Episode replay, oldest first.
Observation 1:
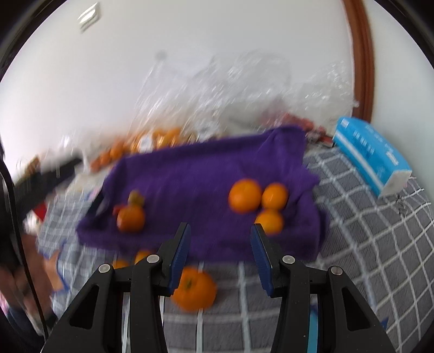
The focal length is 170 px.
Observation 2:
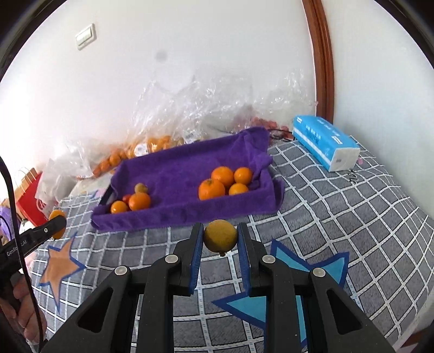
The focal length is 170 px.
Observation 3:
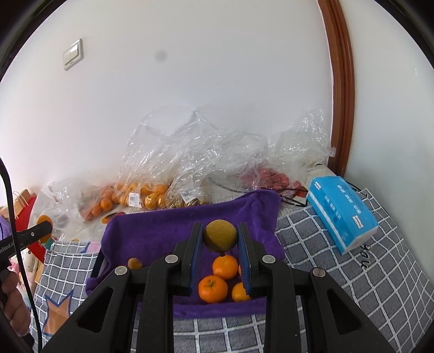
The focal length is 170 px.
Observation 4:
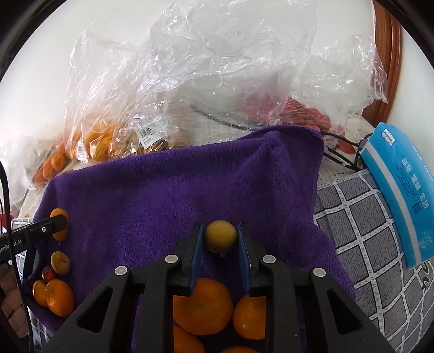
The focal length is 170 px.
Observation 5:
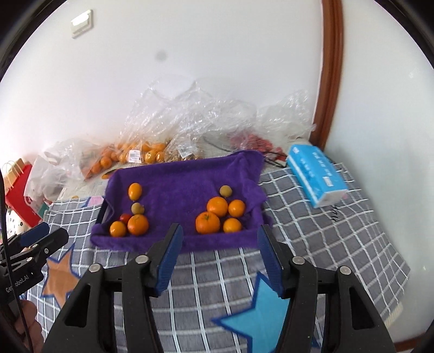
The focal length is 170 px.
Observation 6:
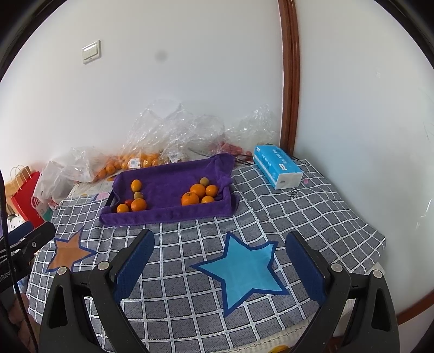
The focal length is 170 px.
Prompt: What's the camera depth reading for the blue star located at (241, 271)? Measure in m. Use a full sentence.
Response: From the viewpoint of this photo, the blue star located at (241, 271) is 0.263 meters away.

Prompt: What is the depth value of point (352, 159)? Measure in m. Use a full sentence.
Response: The estimated depth of point (352, 159) from the camera is 0.385 meters.

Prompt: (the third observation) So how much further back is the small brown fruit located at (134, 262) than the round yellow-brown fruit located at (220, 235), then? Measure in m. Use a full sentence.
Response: Relative to the round yellow-brown fruit located at (220, 235), the small brown fruit located at (134, 262) is further back by 0.141 meters.

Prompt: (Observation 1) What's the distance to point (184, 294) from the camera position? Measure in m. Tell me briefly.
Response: In camera coordinates, point (184, 294) has a depth of 0.115 meters.

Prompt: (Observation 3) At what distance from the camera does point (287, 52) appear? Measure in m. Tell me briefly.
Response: From the lens, point (287, 52) is about 0.319 meters away.

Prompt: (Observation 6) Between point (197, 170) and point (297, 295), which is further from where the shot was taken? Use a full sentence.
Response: Checking point (297, 295) against point (197, 170), the farther from the camera turns out to be point (197, 170).

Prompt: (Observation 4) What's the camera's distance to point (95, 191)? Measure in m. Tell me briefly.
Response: Along the camera's viewing axis, point (95, 191) is 0.171 meters out.

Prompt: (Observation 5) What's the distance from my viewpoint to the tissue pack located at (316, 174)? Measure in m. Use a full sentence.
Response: In camera coordinates, the tissue pack located at (316, 174) has a depth of 0.306 meters.

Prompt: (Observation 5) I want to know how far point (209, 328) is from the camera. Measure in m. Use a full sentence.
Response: From the look of it, point (209, 328) is 0.171 meters from the camera.

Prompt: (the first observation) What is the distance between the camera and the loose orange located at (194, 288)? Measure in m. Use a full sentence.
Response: The photo places the loose orange located at (194, 288) at a depth of 0.119 meters.

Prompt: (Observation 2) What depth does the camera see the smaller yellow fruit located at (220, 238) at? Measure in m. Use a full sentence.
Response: The camera is separated from the smaller yellow fruit located at (220, 238) by 0.105 meters.

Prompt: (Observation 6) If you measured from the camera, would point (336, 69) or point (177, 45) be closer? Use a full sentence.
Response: Of point (336, 69) and point (177, 45), the camera is closer to point (336, 69).

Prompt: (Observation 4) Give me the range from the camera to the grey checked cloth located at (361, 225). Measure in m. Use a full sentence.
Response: The distance from the camera to the grey checked cloth located at (361, 225) comes out to 0.112 meters.

